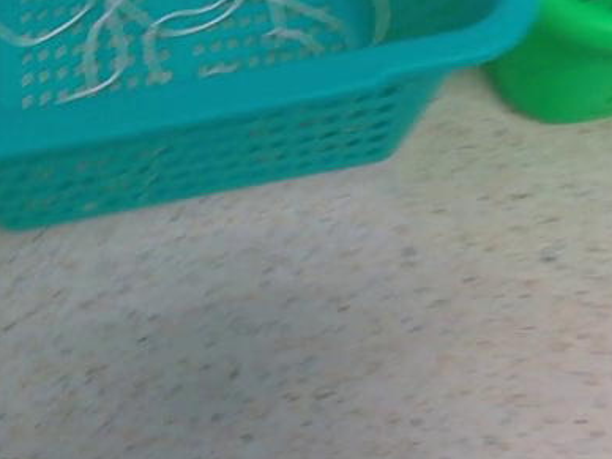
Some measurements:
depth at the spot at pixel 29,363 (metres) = 0.26
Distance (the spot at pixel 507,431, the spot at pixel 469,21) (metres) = 0.16
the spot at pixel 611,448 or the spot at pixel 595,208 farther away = spot at pixel 595,208
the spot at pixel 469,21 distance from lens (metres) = 0.23
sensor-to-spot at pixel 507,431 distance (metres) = 0.24
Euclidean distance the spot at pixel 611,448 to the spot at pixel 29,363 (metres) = 0.24
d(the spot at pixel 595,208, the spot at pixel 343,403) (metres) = 0.15
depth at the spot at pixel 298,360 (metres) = 0.26
